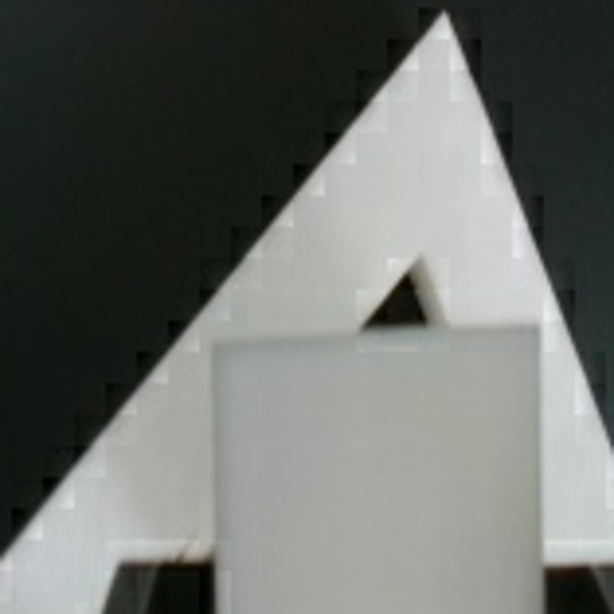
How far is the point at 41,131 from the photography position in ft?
0.500

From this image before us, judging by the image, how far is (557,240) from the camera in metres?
0.157

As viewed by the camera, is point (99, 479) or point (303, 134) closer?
point (99, 479)

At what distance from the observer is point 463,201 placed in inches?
5.02

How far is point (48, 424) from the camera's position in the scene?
155 mm

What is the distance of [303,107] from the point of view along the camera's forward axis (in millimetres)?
154

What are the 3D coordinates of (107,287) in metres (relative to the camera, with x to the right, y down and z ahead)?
(-0.049, -0.003, 0.154)

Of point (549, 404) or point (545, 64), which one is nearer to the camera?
point (549, 404)

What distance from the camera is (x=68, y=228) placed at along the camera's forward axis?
0.153 meters

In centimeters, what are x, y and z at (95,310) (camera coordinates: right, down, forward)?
(-5.2, 0.0, 15.4)

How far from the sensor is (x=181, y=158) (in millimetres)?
153

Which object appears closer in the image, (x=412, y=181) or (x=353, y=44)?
(x=412, y=181)

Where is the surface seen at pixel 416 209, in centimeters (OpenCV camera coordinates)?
(2.3, -1.1, 12.7)

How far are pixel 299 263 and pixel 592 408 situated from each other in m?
0.064

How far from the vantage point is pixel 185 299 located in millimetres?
155

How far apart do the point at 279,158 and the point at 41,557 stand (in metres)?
0.073

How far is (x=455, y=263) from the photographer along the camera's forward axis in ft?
0.420

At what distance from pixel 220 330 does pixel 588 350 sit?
9.6 centimetres

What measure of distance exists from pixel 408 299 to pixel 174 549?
6.6 centimetres

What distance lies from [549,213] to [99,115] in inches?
4.47
